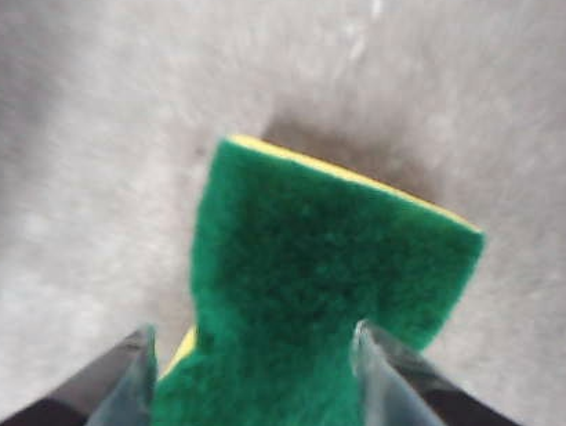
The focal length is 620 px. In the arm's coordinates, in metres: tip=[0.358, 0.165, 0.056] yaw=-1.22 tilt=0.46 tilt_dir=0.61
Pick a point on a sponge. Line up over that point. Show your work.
Sponge: at (307, 249)
Where the gripper would land: (264, 333)
Offset right in the image ≈ 0.010 m
Offset up in the image ≈ 0.020 m
Image right, in the arm's axes = (cos(yaw), sin(yaw)) = (cos(-1.22), sin(-1.22)) = (0.344, -0.939)
Image up, in the arm's axes = (-sin(yaw), cos(yaw)) = (0.939, 0.344)
Move = offset right × image right + offset up × image up = 0.010 × (0.344, -0.939) + 0.020 × (0.939, 0.344) = (0.022, -0.003) m
Target = tip + move = (0.358, 0.165) + (0.022, -0.003) = (0.380, 0.162) m
Distance to move = √(0.022² + (-0.003)²) = 0.022 m
Lined up already (within 0.02 m)? 0.022 ≥ 0.02, so no
